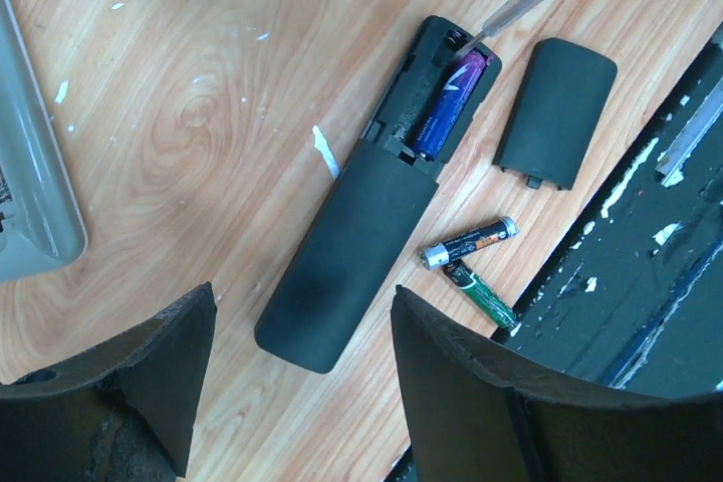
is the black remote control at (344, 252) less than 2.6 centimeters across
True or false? False
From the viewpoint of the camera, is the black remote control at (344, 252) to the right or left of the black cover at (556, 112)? Left
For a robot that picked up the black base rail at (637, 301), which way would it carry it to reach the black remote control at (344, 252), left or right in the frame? Left
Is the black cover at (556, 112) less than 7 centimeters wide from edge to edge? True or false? True
